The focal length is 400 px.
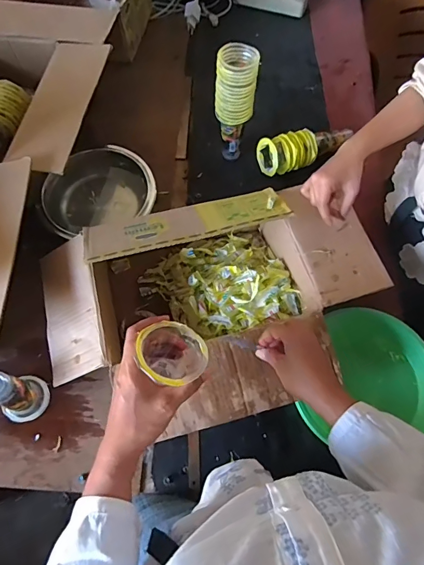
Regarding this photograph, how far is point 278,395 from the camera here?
1.960ft

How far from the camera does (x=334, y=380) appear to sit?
1.621 feet

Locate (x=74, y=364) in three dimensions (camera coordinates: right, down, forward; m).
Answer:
(-0.213, 0.127, 0.618)

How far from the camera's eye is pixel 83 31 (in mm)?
822

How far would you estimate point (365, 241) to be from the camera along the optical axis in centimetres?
66.5

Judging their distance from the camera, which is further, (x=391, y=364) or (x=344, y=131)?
(x=344, y=131)

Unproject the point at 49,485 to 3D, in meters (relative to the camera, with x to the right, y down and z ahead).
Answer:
(-0.259, 0.323, 0.633)

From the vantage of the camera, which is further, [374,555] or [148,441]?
[148,441]

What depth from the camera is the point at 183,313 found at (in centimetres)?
72.1

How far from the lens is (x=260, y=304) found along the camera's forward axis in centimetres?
68.4

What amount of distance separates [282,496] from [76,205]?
2.286 ft

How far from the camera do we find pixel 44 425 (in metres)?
0.67

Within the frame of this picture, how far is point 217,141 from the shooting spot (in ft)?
2.98

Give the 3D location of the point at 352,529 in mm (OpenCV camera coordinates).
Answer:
(86, 153, 246)

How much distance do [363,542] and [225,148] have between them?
0.79 meters

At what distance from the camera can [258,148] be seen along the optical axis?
0.85m

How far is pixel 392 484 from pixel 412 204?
46.0cm

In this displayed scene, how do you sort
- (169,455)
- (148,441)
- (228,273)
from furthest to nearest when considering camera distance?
(228,273), (169,455), (148,441)

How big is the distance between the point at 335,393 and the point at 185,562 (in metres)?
0.29

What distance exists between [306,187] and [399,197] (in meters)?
0.21

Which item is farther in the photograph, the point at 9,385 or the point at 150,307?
the point at 150,307

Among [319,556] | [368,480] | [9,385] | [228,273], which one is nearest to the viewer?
[319,556]

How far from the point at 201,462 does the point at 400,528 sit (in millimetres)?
459
